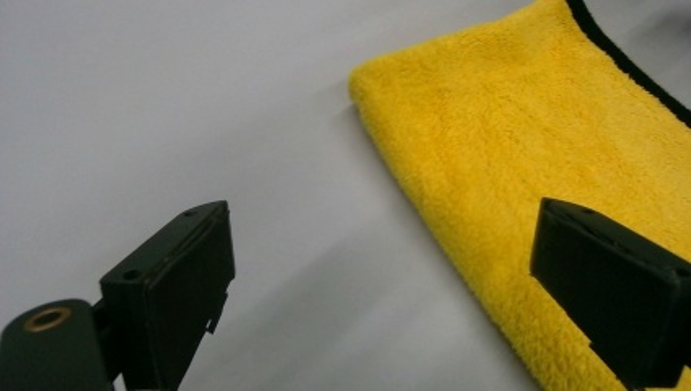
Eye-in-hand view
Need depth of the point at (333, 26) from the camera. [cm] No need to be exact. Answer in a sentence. The estimated depth of the point at (333, 26) from the camera is 22cm.
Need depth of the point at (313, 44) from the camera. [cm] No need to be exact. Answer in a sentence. The estimated depth of the point at (313, 44) from the camera is 21cm.
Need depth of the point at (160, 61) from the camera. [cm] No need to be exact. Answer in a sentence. The estimated depth of the point at (160, 61) from the camera is 20cm.
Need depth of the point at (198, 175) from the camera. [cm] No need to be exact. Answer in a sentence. The estimated depth of the point at (198, 175) from the camera is 17cm.
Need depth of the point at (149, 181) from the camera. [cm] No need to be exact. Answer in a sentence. The estimated depth of the point at (149, 181) from the camera is 16cm.
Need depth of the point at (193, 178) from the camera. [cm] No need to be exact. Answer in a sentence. The estimated depth of the point at (193, 178) from the camera is 17cm.
